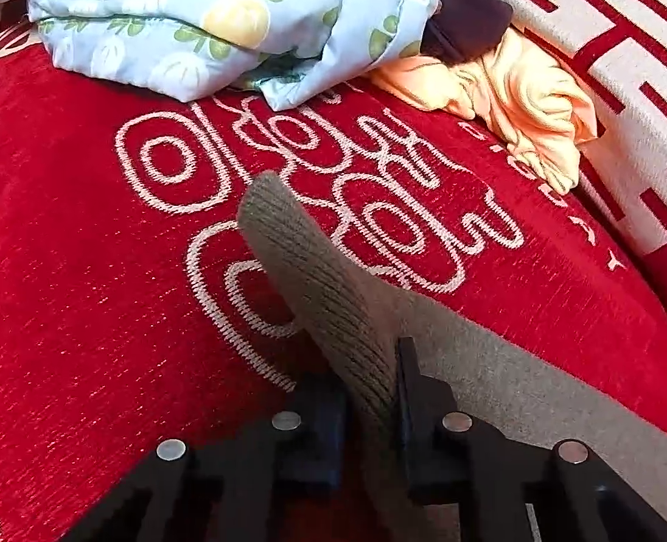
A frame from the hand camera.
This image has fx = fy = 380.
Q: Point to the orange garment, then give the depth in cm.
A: (528, 98), 26 cm
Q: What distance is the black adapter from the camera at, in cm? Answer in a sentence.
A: I can't see the black adapter here.
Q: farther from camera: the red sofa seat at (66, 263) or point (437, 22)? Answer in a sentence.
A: Between the red sofa seat at (66, 263) and point (437, 22), the one lying at greater depth is point (437, 22).
